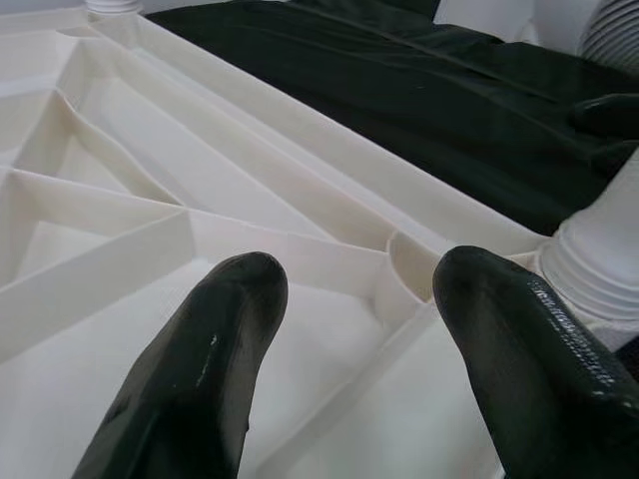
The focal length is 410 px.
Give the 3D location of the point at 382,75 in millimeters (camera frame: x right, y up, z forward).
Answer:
(54, 152, 378)

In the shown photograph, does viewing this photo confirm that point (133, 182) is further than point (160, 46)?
No

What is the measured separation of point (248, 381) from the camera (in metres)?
0.073

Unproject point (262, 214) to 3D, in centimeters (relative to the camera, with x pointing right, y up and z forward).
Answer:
(-3.3, 1.2, 21.1)

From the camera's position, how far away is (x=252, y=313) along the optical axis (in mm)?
76

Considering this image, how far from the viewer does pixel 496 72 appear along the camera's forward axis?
40.8 centimetres

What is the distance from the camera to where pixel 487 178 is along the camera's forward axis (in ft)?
0.860

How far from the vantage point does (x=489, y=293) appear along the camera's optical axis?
7.6 cm

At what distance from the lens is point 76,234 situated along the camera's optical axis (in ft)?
0.609

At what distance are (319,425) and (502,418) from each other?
0.070 m

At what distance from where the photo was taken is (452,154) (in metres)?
0.282

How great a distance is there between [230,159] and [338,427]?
0.571ft

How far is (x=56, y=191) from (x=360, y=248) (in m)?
0.136

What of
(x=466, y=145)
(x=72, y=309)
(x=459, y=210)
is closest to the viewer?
(x=72, y=309)

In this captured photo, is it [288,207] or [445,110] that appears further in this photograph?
[445,110]

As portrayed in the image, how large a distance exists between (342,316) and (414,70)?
1.036 feet

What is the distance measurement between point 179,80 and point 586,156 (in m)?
0.305

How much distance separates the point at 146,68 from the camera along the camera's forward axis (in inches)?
11.49

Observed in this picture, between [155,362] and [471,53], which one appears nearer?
[155,362]

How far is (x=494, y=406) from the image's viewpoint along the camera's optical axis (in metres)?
0.073

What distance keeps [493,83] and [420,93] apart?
86mm

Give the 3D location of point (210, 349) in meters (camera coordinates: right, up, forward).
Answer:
(-0.017, -0.017, 0.061)

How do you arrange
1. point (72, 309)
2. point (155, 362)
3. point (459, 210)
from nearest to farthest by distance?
point (155, 362) → point (72, 309) → point (459, 210)
